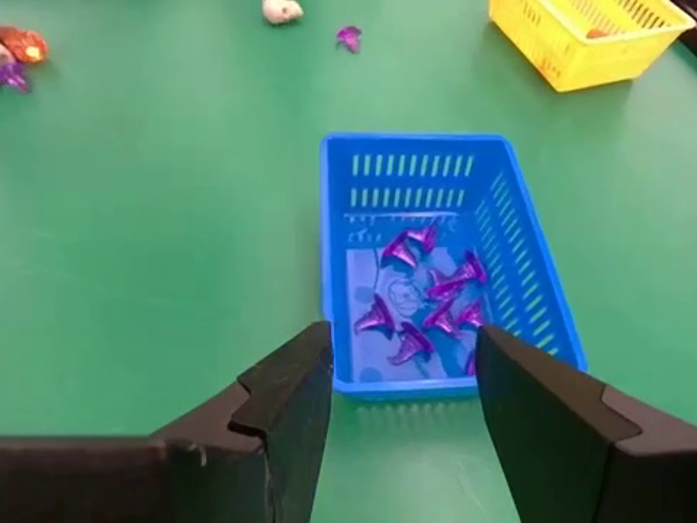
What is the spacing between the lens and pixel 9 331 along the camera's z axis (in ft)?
0.838

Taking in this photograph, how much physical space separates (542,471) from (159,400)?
21.0 cm

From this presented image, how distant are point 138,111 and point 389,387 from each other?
0.289m

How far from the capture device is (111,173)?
1.056 feet

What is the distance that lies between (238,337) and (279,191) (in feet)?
0.357

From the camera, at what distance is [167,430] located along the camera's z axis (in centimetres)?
6.2

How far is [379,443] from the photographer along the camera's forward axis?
0.752 ft

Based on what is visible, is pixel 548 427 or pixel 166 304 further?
pixel 166 304

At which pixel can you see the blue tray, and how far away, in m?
[445, 262], 0.290 m

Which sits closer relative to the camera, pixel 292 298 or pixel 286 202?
pixel 292 298

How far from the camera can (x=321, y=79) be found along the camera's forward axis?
1.276 ft

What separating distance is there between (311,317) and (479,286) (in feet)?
0.333

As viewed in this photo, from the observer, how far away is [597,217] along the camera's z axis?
32.3cm

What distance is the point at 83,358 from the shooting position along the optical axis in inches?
9.80

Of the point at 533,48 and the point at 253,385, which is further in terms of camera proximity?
the point at 533,48

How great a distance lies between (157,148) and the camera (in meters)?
0.337

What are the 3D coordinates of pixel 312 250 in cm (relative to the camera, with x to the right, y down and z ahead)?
(-2.2, -0.7, 29.5)

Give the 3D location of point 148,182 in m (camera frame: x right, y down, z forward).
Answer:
(-0.133, -0.053, 0.320)
